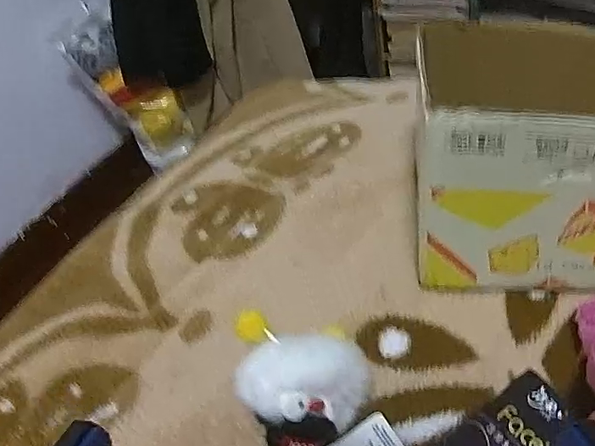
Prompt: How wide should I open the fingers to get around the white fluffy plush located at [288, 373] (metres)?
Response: Close to 0.038 metres.

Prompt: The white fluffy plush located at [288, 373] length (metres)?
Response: I'd say 0.062 metres.

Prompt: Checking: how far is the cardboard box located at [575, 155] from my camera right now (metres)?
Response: I'd say 0.223 metres.

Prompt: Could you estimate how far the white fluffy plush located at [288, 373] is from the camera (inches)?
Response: The white fluffy plush located at [288, 373] sits about 8.8 inches away.

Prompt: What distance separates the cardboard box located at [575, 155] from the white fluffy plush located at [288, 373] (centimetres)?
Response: Close to 16.5 centimetres.

